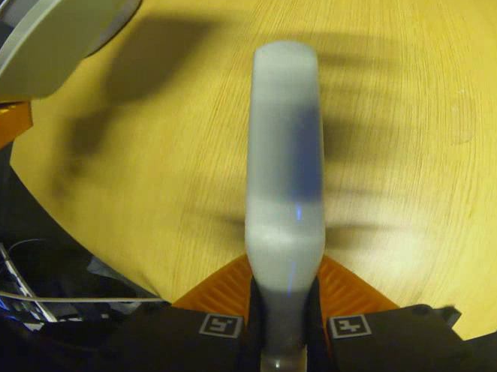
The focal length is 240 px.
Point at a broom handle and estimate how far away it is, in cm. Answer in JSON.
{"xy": [284, 178], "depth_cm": 10.4}
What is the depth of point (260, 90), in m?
0.115
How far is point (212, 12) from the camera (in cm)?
24.1
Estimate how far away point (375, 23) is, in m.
0.199
